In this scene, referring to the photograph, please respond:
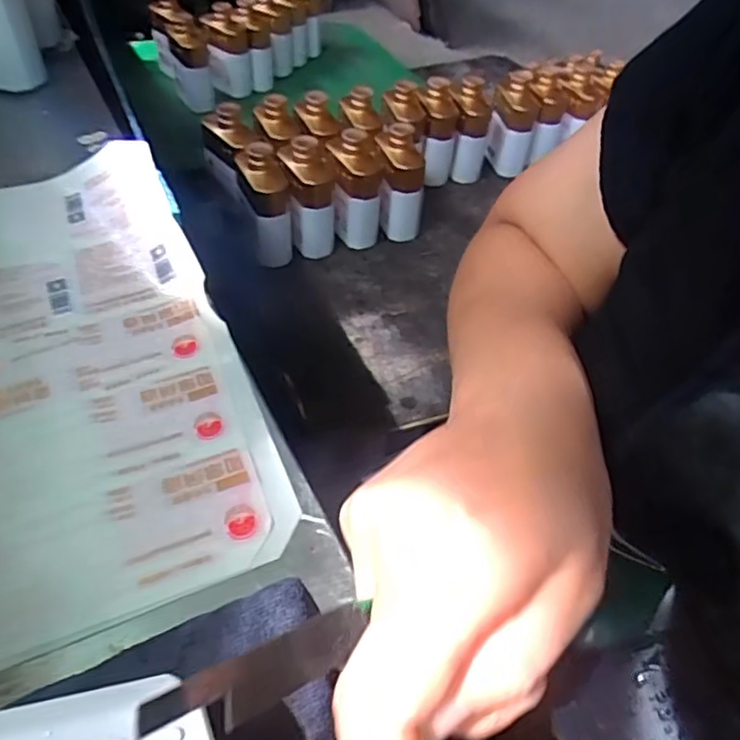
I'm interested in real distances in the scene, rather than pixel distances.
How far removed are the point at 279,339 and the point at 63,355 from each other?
0.566m

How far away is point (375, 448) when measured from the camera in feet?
2.503

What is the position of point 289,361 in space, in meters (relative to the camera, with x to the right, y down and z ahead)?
(-0.121, -0.014, 0.965)

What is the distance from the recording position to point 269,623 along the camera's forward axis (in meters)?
0.200

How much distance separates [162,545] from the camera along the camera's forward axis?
1.079 ft

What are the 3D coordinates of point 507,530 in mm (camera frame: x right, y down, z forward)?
(33, 38, 153)

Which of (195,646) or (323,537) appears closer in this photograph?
(195,646)

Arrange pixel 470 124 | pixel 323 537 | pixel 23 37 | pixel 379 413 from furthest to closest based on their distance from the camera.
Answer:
pixel 470 124, pixel 379 413, pixel 23 37, pixel 323 537

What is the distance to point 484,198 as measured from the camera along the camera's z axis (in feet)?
3.882

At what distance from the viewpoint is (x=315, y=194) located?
36.09 inches

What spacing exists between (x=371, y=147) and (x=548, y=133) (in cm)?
35.6

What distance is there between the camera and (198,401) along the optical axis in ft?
1.280

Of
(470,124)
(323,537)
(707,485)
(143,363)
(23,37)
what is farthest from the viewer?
(470,124)

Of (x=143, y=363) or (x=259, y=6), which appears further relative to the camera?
(x=259, y=6)

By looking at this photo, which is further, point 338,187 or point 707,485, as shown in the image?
point 338,187

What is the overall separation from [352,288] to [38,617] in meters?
0.723

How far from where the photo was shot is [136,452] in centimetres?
36.7

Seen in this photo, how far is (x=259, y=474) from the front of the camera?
14.09 inches

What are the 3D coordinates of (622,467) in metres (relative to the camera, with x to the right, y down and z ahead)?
(0.086, 0.033, 0.216)

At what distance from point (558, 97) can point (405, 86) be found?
11.28 inches

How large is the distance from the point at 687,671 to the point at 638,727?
0.104 ft

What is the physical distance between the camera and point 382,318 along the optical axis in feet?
3.022

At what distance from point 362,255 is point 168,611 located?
2.553 ft
